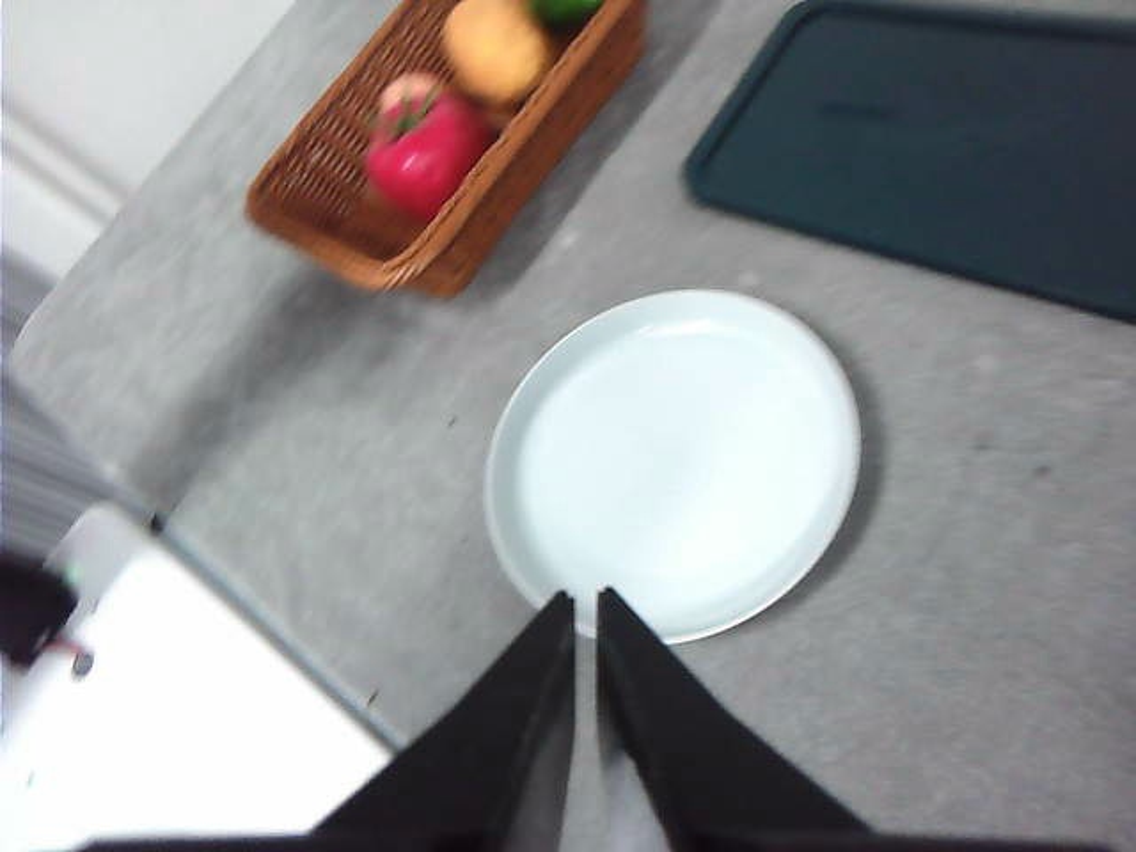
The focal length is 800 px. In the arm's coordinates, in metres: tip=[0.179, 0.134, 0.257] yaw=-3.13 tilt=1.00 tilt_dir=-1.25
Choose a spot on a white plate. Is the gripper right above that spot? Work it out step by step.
White plate: pixel (675, 458)
Going straight down, the gripper lands at: (847, 804)
Error right in the image: about -0.054 m
Error up in the image: about 0.156 m
Image right, in the arm's axes = (cos(yaw), sin(yaw)) = (cos(-3.13), sin(-3.13)) = (-1.000, -0.012)
Image up, in the arm's axes = (-sin(yaw), cos(yaw)) = (0.012, -1.000)
Move = error right * image right + error up * image up = -0.054 * (-1.000, -0.012) + 0.156 * (0.012, -1.000) = (0.056, -0.155) m
Target = tip + move = (0.179, 0.134) + (0.056, -0.155) = (0.235, -0.021) m
Length of the move = sqrt(0.056^2 + (-0.155)^2) = 0.165 m
Lined up (within 0.02 m)? 0.165 >= 0.02, so no
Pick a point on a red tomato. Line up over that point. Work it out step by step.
Red tomato: pixel (428, 149)
Going straight down, the gripper lands at: (847, 804)
Error right in the image: about -0.172 m
Error up in the image: about 0.358 m
Image right, in the arm's axes = (cos(yaw), sin(yaw)) = (cos(-3.13), sin(-3.13)) = (-1.000, -0.012)
Image up, in the arm's axes = (-sin(yaw), cos(yaw)) = (0.012, -1.000)
Move = error right * image right + error up * image up = -0.172 * (-1.000, -0.012) + 0.358 * (0.012, -1.000) = (0.176, -0.356) m
Target = tip + move = (0.179, 0.134) + (0.176, -0.356) = (0.355, -0.222) m
Length of the move = sqrt(0.176^2 + (-0.356)^2) = 0.397 m
Already lined up (within 0.02 m)? 0.397 >= 0.02, so no
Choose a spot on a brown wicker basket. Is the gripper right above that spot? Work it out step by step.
Brown wicker basket: pixel (506, 169)
Going straight down, the gripper lands at: (847, 804)
Error right in the image: about -0.130 m
Error up in the image: about 0.347 m
Image right, in the arm's axes = (cos(yaw), sin(yaw)) = (cos(-3.13), sin(-3.13)) = (-1.000, -0.012)
Image up, in the arm's axes = (-sin(yaw), cos(yaw)) = (0.012, -1.000)
Move = error right * image right + error up * image up = -0.130 * (-1.000, -0.012) + 0.347 * (0.012, -1.000) = (0.134, -0.345) m
Target = tip + move = (0.179, 0.134) + (0.134, -0.345) = (0.313, -0.211) m
Length of the move = sqrt(0.134^2 + (-0.345)^2) = 0.370 m
Lined up (within 0.02 m)? 0.370 >= 0.02, so no
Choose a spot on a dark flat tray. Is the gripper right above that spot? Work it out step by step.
Dark flat tray: pixel (923, 149)
Going straight down, the gripper lands at: (847, 804)
Error right in the image: about 0.093 m
Error up in the image: about 0.302 m
Image right, in the arm's axes = (cos(yaw), sin(yaw)) = (cos(-3.13), sin(-3.13)) = (-1.000, -0.012)
Image up, in the arm's axes = (-sin(yaw), cos(yaw)) = (0.012, -1.000)
Move = error right * image right + error up * image up = 0.093 * (-1.000, -0.012) + 0.302 * (0.012, -1.000) = (-0.089, -0.303) m
Target = tip + move = (0.179, 0.134) + (-0.089, -0.303) = (0.090, -0.169) m
Length of the move = sqrt((-0.089)^2 + (-0.303)^2) = 0.316 m
Lined up (within 0.02 m)? 0.316 >= 0.02, so no
